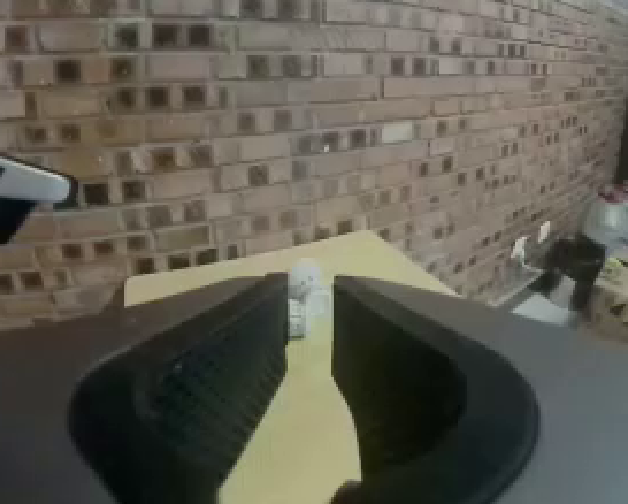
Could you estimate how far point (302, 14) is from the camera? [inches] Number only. 23.9
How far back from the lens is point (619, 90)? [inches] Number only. 61.9
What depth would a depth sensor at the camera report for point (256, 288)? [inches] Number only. 4.3
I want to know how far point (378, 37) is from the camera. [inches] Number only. 28.0
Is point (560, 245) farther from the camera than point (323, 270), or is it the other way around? point (560, 245)
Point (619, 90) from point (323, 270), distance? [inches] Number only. 85.9
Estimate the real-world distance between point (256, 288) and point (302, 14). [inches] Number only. 27.6
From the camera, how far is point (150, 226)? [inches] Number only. 27.9
